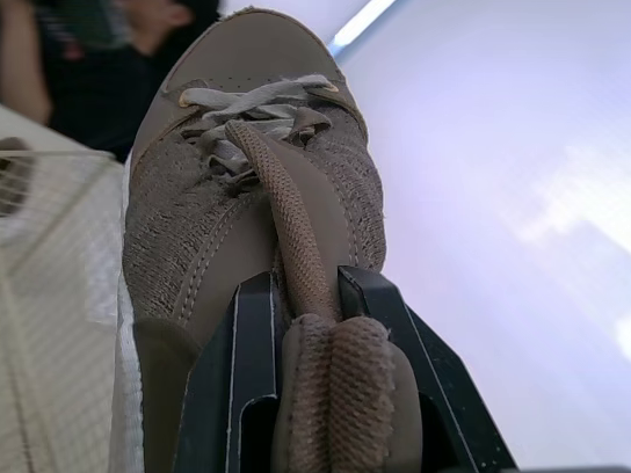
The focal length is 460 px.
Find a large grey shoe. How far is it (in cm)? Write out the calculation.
Location: (238, 177)
Endpoints: (123, 265), (382, 237)
Apparent size = √((382 − 123)² + (265 − 237)²) = 261 px
True size ≈ 7.1 cm
Depth = focal length × true size / apparent size = 460 × 7.1 / 261 = 12.5 cm
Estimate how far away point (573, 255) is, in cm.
71.2
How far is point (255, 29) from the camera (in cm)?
17.9
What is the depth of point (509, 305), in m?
0.731
